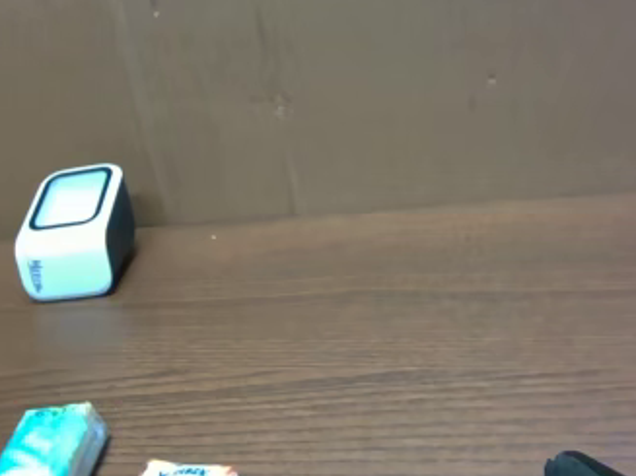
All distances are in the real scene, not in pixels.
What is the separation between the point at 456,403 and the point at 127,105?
44.7 centimetres

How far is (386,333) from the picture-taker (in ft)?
1.463

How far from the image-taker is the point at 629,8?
0.524 m

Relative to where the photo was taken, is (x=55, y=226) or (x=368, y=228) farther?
(x=368, y=228)

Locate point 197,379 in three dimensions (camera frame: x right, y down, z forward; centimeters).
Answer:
(-8.3, 9.7, 42.4)

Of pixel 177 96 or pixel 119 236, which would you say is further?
pixel 177 96

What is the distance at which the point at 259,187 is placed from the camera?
653 millimetres

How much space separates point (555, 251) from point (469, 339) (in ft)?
0.441

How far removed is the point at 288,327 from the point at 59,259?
224 mm

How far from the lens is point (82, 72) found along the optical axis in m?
0.628

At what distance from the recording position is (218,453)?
0.358m

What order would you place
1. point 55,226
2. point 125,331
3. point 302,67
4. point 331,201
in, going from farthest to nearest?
point 331,201 → point 302,67 → point 55,226 → point 125,331

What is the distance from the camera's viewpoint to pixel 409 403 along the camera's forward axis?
0.379 metres

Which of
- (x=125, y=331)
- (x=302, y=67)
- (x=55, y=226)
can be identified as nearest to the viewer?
(x=125, y=331)

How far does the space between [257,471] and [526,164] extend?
1.267 ft

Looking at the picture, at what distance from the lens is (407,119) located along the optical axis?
59.3 centimetres

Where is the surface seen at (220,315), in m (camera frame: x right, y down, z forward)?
(-0.078, 0.062, 0.495)

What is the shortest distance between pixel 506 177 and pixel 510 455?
0.325m

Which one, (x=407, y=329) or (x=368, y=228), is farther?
(x=368, y=228)

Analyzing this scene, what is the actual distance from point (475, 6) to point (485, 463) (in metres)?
0.374

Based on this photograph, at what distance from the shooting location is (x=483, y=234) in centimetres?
56.0

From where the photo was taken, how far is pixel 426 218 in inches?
23.64

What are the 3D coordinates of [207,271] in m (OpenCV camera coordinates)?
(-0.103, 0.030, 0.570)
